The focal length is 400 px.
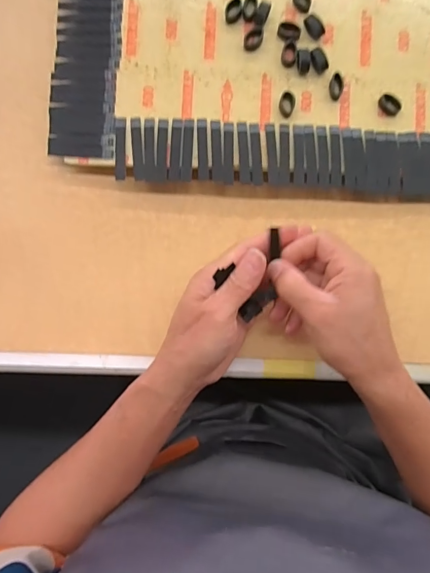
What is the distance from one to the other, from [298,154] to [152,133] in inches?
5.25

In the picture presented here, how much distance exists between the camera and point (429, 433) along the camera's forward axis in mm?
280

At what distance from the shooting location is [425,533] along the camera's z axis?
0.255 m

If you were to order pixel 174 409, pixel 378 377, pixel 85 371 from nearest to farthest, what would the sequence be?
1. pixel 378 377
2. pixel 174 409
3. pixel 85 371

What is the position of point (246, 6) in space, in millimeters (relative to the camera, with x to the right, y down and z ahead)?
(29, -254, 375)

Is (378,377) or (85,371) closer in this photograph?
(378,377)

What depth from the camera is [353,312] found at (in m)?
0.272

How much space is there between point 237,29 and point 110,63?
12.2 cm

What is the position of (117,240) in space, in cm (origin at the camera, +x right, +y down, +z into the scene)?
(-9.2, -4.3, 38.6)

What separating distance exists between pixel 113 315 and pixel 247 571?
23.5 cm

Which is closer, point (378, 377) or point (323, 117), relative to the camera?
point (378, 377)

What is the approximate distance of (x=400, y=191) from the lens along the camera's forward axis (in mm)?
372

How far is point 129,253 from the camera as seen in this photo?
38.4cm

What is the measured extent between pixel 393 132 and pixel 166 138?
0.210 m

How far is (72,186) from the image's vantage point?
1.263 feet

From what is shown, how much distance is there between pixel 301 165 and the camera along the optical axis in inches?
14.38

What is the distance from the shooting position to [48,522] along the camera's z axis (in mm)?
320

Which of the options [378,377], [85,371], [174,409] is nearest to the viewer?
[378,377]

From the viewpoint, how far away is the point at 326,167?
1.199 feet

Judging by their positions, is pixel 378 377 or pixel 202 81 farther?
pixel 202 81

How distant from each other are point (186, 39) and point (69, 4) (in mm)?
112

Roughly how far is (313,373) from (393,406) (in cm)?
9.2

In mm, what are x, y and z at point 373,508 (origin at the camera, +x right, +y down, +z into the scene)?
(115, 161, 280)
